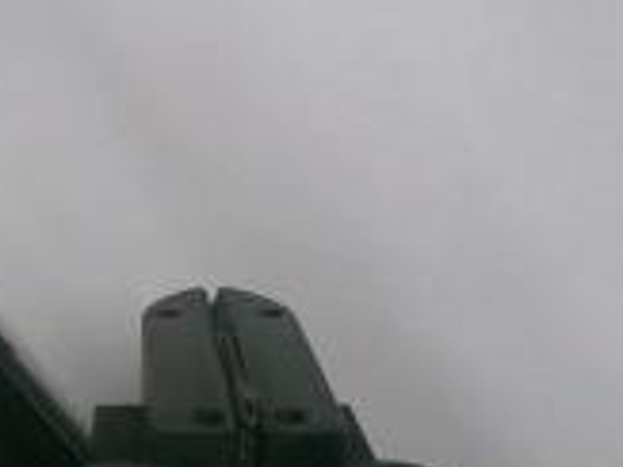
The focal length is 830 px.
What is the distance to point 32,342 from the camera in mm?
110

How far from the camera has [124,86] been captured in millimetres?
132

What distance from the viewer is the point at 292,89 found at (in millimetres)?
140

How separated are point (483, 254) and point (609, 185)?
0.089 feet

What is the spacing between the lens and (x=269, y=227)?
5.03 inches

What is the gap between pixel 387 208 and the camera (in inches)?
5.31

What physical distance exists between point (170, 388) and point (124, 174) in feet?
0.183

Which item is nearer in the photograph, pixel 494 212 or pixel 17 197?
pixel 17 197

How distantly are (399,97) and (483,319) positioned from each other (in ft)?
0.130

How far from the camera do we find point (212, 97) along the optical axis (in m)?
0.135

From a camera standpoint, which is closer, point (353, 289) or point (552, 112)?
point (353, 289)

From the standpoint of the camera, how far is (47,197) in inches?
4.72

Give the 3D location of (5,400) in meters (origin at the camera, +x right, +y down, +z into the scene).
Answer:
(-0.041, 0.022, 0.106)

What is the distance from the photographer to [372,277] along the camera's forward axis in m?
0.129

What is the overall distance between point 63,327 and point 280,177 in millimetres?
42

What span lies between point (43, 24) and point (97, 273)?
1.77 inches

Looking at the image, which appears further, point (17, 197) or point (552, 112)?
point (552, 112)

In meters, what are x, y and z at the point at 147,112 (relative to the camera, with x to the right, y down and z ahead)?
(-0.026, -0.019, 0.131)

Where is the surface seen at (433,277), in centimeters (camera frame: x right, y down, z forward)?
(1.8, 0.7, 13.2)

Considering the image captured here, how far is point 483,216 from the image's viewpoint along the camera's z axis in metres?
0.139

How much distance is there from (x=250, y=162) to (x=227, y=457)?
6.7 cm
